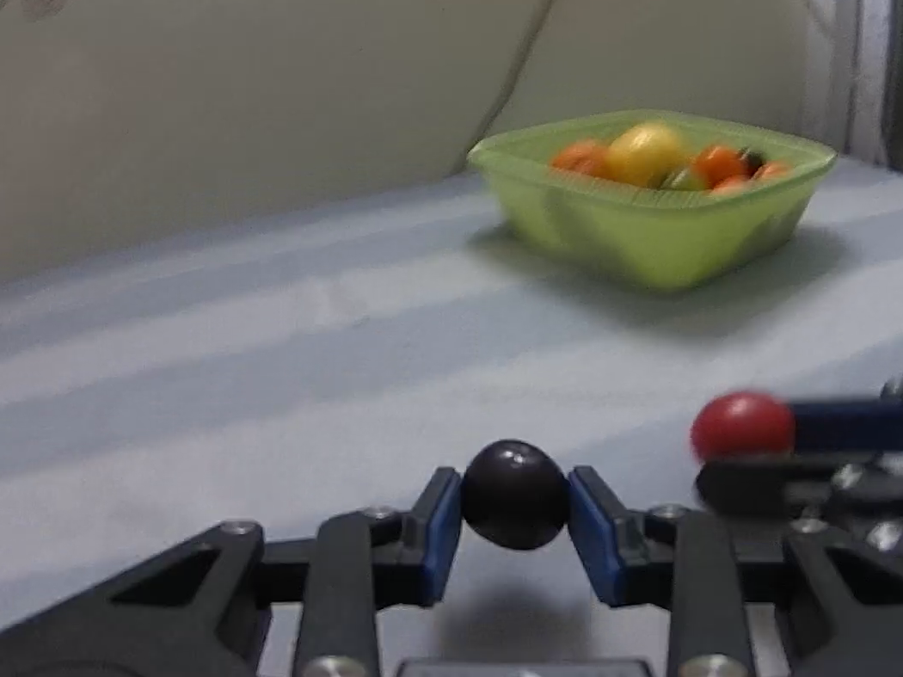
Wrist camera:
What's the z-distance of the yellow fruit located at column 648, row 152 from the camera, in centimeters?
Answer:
The camera is 32.4 cm from the yellow fruit located at column 648, row 152.
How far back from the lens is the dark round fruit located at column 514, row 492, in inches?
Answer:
That's 5.4 in.
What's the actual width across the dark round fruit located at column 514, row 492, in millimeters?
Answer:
26 mm
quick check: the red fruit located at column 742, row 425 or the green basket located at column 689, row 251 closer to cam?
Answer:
The red fruit is in front.
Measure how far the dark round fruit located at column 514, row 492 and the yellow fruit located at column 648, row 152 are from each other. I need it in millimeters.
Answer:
It's about 238 mm.
